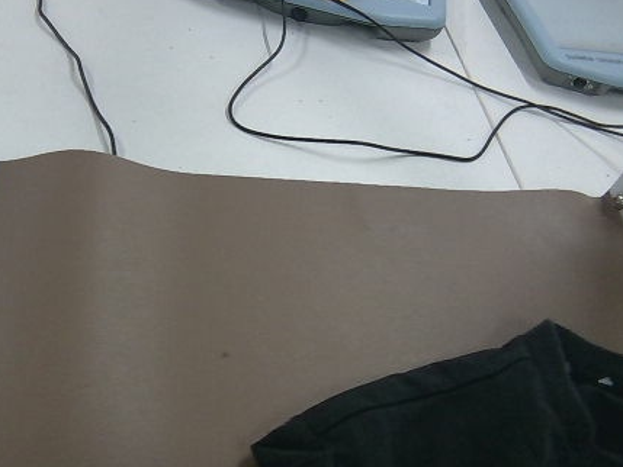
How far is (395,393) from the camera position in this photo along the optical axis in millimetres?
301

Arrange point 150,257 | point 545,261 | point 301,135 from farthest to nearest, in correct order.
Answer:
point 301,135, point 545,261, point 150,257

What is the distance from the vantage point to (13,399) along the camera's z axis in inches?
10.46

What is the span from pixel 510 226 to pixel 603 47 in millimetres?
456

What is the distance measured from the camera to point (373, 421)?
286mm

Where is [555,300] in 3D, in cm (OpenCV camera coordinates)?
(13.1, 3.7, 37.2)

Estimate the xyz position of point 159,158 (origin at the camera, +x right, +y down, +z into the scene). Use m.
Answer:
(-0.122, -0.060, 0.535)

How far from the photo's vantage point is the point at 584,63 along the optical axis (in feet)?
2.383

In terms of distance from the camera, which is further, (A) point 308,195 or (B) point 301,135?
(B) point 301,135

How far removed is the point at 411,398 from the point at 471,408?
2.7 cm

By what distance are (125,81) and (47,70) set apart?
0.067 meters

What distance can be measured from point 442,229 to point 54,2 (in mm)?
465

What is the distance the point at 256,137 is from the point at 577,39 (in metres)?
0.402

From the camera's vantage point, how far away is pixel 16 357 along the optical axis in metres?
0.278

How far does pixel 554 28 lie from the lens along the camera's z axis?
766 mm

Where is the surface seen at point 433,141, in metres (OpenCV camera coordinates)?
(0.112, -0.085, 0.631)

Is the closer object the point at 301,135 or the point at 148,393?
the point at 148,393

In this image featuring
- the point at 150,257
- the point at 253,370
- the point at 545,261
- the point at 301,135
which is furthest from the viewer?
the point at 301,135

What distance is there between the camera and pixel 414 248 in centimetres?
37.4

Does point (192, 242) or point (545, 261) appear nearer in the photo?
point (192, 242)

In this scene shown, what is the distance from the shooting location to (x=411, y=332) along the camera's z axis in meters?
0.336

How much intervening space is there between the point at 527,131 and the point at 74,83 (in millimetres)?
425

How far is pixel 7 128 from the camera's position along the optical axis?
517 mm
